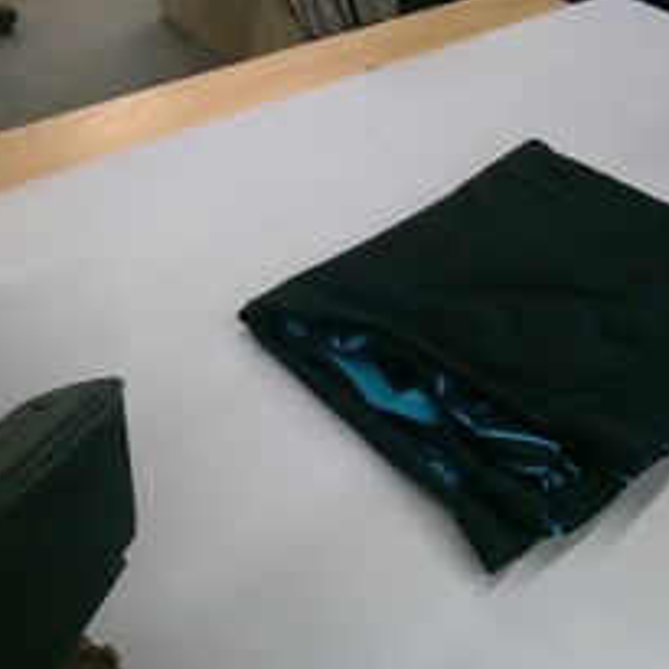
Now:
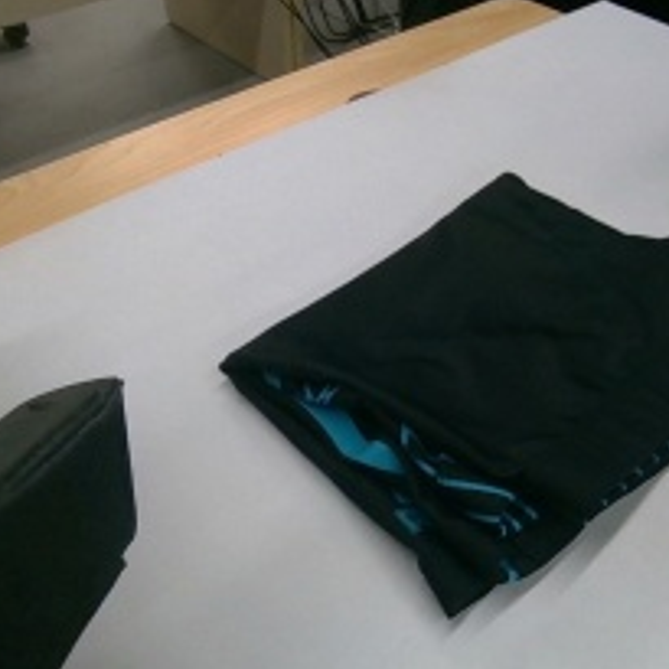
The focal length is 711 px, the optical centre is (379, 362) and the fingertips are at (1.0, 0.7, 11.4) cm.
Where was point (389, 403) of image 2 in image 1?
[427, 349]
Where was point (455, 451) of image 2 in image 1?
[495, 401]
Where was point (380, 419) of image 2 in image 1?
[415, 367]
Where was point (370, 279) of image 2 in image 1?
[397, 234]
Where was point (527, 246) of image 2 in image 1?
[556, 209]
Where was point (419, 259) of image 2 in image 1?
[446, 217]
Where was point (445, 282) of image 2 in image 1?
[473, 240]
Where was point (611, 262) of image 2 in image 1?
[645, 228]
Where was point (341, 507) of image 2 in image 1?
[369, 458]
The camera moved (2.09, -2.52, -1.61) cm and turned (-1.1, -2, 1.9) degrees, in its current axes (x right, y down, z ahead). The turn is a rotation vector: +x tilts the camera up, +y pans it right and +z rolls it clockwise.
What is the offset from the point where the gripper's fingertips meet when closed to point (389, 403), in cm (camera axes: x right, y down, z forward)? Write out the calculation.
Same point in image 1: (427, 349)
Lens distortion: small
Corrected for the turn = (427, 349) rotated by (1.1, 2, -1.9) degrees = (451, 333)
Parallax in y = 333 - 403 = -70 px
Pixels from centre = 333 - 362 = -29 px
Depth = (focal length · move down - pixels from centre · move ahead) / parallax = (711 · (-2.52) - (-29) · (-1.61)) / (-70) = (-1791.72 - 46.69) / (-70) = -1838.41 / (-70) = 26.3 cm
Right of the camera = (x - centre x) · depth / focal length = (389 - 379) · 26.3 / 711 = 0.4 cm
Down from the camera = (y - centre y) · depth / focal length = (403 - 362) · 26.3 / 711 = 1.5 cm
From the fingertips = (right, down, depth) - fingertips = (0.4, 1.5, 26.3) - (1.0, 0.7, 11.4) = (-0.6, 0.8, 14.9) cm
Between the fingers? no
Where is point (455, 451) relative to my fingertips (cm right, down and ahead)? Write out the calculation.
Same point in image 1: (495, 401)
Lens distortion: small
Corrected for the turn = (495, 401) rotated by (1.1, 2, -1.9) degrees = (522, 383)
Parallax in y = 383 - 451 = -68 px
Pixels from centre = 383 - 362 = 21 px
Depth = (focal length · move down - pixels from centre · move ahead) / parallax = (711 · (-2.52) - 21 · (-1.61)) / (-68) = (-1791.72 - (-33.81)) / (-68) = -1757.91 / (-68) = 25.9 cm
Right of the camera = (x - centre x) · depth / focal length = (455 - 379) · 25.9 / 711 = 2.8 cm
Down from the camera = (y - centre y) · depth / focal length = (451 - 362) · 25.9 / 711 = 3.2 cm
From the fingertips = (right, down, depth) - fingertips = (2.8, 3.2, 25.9) - (1.0, 0.7, 11.4) = (1.8, 2.5, 14.5) cm
Between the fingers? no
